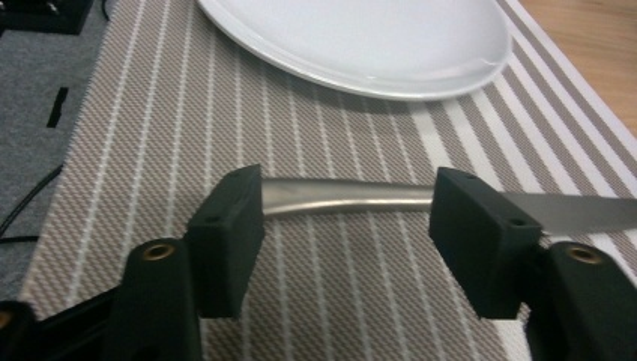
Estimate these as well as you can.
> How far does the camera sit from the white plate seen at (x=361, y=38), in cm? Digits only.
20
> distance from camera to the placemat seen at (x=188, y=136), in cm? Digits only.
14
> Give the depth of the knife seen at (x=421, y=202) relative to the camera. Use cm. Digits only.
14
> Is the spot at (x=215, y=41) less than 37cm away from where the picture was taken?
Yep
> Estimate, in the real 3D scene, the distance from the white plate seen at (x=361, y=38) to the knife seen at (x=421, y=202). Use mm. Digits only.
111
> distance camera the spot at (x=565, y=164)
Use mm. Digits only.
175
